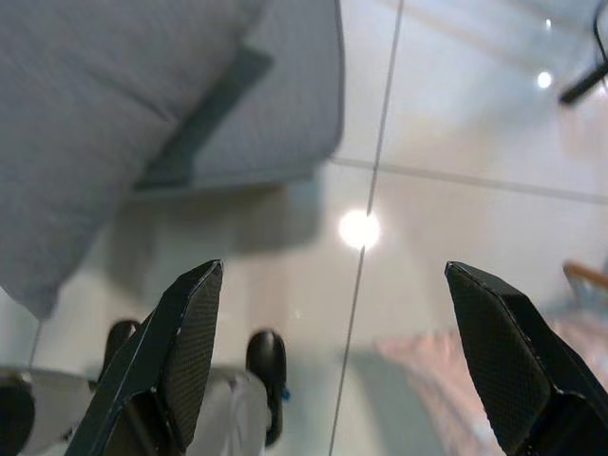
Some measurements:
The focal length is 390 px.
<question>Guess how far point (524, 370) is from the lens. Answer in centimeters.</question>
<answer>7.6 centimeters</answer>
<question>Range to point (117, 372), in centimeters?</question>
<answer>7.1 centimeters</answer>
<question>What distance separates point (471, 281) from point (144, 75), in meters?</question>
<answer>0.265 meters</answer>
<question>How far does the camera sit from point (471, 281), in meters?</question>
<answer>0.098 meters</answer>
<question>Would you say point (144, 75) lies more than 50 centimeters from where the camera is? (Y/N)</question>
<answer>N</answer>
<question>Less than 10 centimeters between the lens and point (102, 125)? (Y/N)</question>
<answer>N</answer>
